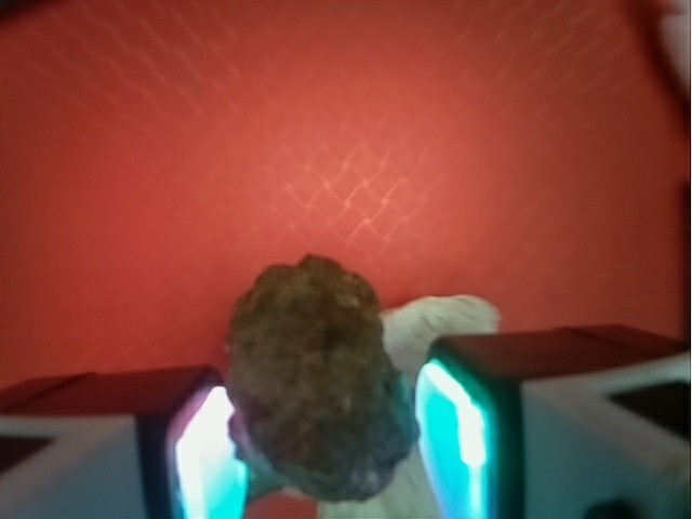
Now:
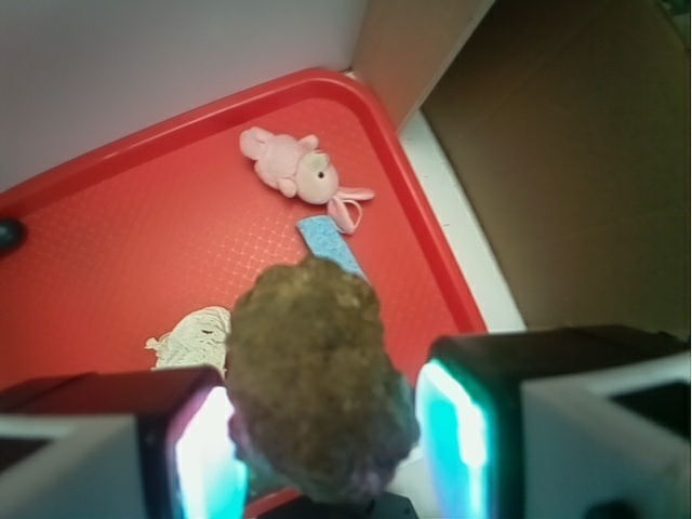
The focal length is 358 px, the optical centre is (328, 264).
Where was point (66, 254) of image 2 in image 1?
[153, 55]
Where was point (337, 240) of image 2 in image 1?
out of view
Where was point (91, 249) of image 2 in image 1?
[213, 60]
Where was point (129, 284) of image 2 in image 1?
[275, 173]
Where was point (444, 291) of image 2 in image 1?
out of view
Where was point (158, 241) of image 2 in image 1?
[375, 94]
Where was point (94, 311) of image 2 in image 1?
[176, 208]
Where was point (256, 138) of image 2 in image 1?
out of view
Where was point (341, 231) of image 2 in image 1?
out of view
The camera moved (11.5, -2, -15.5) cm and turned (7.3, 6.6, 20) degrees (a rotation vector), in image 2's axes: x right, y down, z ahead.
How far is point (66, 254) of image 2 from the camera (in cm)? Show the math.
Same point in image 1: (153, 55)
Lens distortion: too large to triangulate
Depth: about 26.0 cm
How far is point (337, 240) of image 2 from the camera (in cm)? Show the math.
Same point in image 1: out of view, so can't triangulate
Depth: about 26.2 cm
